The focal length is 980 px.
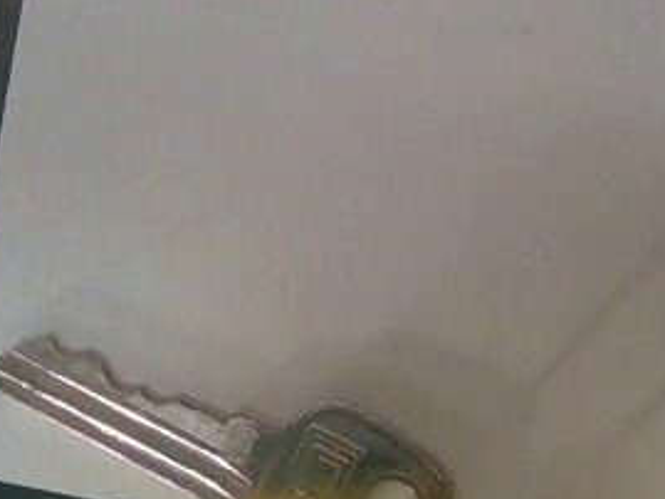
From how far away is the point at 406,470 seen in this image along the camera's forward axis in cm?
10.5

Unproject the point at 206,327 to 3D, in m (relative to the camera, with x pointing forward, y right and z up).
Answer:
(0.110, -0.014, -0.009)

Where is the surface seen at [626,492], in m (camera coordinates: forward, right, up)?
(0.101, 0.031, -0.026)

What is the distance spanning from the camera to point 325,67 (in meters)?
0.11

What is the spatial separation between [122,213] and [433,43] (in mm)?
40

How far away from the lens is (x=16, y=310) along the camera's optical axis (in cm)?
11.4

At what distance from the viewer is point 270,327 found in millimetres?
109

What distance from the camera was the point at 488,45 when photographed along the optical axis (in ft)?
0.34

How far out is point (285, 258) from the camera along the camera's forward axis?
0.11 meters

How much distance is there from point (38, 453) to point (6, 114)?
0.128 feet

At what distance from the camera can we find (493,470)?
10.4 centimetres

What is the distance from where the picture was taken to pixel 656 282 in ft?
0.33

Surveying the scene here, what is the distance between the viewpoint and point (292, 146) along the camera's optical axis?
109mm

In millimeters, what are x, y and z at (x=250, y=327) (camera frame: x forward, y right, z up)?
(109, -9, -9)

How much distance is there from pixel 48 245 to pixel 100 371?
0.051ft

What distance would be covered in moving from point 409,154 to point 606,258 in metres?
0.02

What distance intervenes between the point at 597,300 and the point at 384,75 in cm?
3.3
